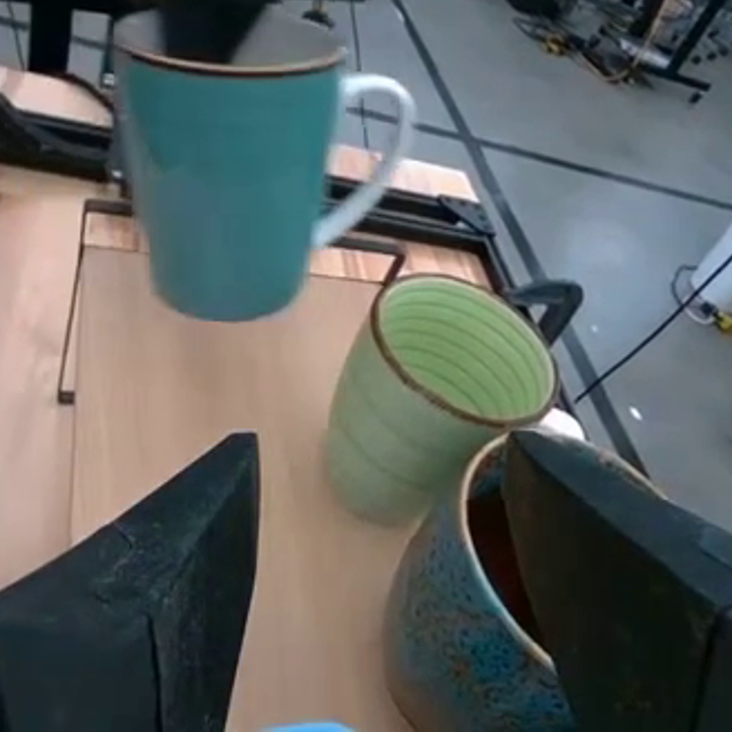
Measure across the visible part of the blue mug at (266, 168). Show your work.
Actual size: about 12.3 cm
Endpoints: (261, 14), (272, 311)
Size in the image = sqrt((272 - 261)^2 + (311 - 14)^2) = 297 px
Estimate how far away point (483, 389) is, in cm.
34.2
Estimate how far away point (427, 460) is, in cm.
30.3
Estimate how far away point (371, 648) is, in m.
0.314
